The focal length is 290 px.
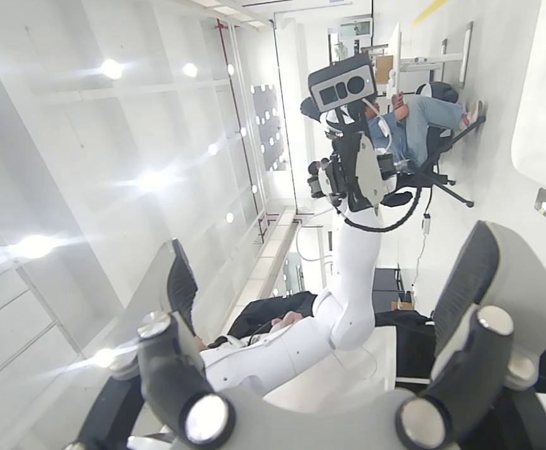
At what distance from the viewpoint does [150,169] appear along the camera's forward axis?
15.099 feet

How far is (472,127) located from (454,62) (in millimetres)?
889

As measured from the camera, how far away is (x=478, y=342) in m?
0.06

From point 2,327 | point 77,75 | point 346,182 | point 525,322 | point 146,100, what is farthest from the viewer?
point 146,100

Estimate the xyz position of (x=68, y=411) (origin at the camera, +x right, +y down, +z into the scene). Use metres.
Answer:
(-2.250, 2.105, 3.657)

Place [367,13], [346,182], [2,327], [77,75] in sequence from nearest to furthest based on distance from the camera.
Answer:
1. [346,182]
2. [2,327]
3. [77,75]
4. [367,13]

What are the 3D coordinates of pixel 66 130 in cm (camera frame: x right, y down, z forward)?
(-233.5, -111.1, 371.9)

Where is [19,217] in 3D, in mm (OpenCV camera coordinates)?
(-2547, -82, 3385)

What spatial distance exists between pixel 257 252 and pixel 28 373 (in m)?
4.28

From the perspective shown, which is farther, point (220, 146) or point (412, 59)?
point (220, 146)

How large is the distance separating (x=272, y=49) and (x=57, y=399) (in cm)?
700.4

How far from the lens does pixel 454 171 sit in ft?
8.14

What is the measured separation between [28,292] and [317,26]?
6761 mm

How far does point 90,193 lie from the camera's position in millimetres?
3898

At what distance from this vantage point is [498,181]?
170.6 cm

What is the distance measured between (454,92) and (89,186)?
13.857 ft

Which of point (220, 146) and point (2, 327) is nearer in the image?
point (2, 327)

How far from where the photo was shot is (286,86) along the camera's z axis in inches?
258.81

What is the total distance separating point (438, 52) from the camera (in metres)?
2.77

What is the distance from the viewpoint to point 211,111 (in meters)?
5.75

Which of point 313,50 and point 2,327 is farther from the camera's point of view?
point 313,50

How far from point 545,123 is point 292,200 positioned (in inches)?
266.62

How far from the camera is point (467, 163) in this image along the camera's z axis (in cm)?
217.8
